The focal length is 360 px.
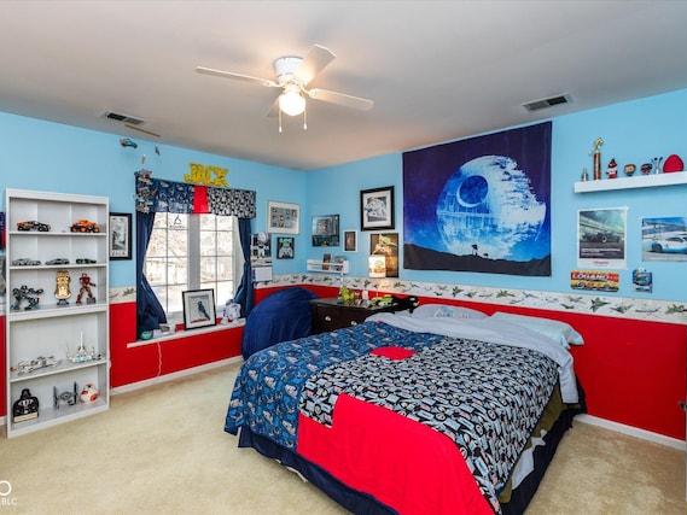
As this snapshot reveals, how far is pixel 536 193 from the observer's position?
3.25m

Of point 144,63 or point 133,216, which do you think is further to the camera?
point 133,216

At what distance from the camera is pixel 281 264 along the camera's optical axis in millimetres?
5195

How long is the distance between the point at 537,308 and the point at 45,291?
14.6 feet

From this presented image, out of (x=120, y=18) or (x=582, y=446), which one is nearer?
(x=120, y=18)

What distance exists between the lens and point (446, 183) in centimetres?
384

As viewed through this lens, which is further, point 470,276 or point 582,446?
point 470,276

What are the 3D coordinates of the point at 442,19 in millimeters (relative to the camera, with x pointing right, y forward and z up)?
(493, 1801, 1181)

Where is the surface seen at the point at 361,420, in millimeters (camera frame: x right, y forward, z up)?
(92, 1830, -822)

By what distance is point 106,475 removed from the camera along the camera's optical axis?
234cm

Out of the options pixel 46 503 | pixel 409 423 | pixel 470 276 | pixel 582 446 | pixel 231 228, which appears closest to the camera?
pixel 409 423

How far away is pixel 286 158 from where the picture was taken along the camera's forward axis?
15.1 ft

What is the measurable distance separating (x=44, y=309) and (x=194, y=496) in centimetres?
211

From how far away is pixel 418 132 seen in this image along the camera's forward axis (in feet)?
11.7

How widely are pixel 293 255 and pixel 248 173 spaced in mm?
1316

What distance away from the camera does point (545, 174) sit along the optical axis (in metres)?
3.20

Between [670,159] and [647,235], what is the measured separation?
563 mm

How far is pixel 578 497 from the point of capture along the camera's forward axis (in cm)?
210

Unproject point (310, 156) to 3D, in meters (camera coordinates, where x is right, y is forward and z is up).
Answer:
(-0.40, 4.49, 1.25)

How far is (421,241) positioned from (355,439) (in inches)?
103

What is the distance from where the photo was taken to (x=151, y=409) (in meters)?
3.31

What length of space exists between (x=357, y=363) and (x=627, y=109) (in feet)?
9.37

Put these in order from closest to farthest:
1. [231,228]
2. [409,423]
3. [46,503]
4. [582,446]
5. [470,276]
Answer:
[409,423] < [46,503] < [582,446] < [470,276] < [231,228]
